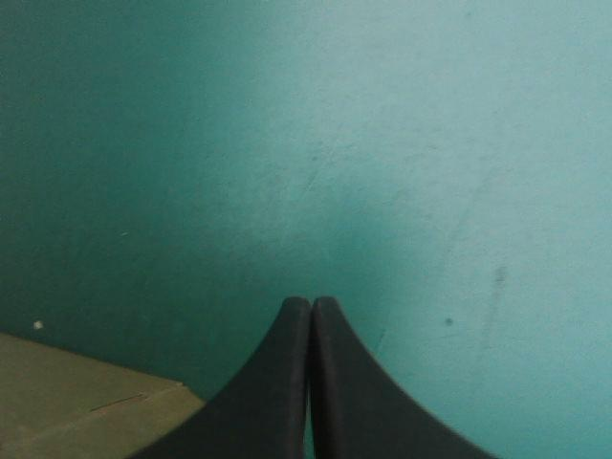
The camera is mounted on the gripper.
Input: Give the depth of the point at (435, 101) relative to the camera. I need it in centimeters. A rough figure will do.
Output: 26
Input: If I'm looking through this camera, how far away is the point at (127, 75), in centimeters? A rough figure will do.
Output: 28
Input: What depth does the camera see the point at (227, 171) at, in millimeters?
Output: 276
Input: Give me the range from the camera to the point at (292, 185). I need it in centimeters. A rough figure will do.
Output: 27
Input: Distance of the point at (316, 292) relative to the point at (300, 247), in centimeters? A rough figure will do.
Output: 3
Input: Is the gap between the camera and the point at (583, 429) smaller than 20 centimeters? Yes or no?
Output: no
